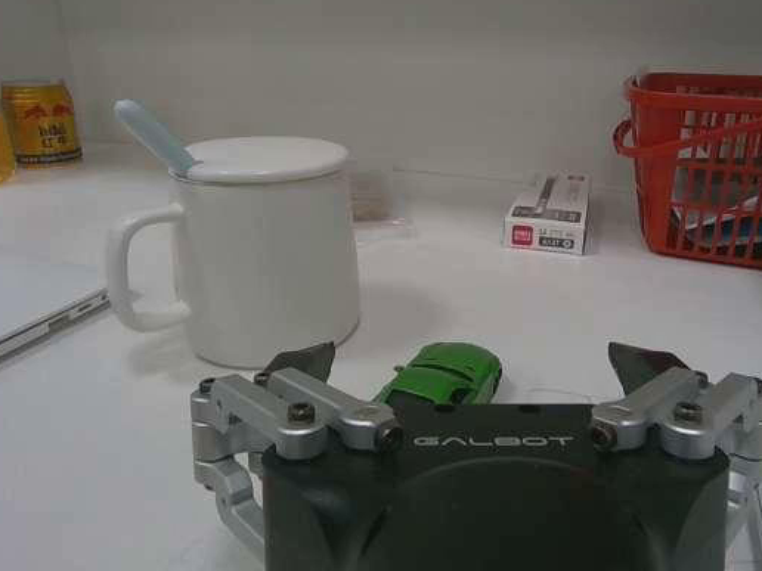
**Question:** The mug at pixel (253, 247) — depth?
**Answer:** approx. 10.0 inches

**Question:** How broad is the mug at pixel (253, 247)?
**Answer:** approx. 4.3 inches

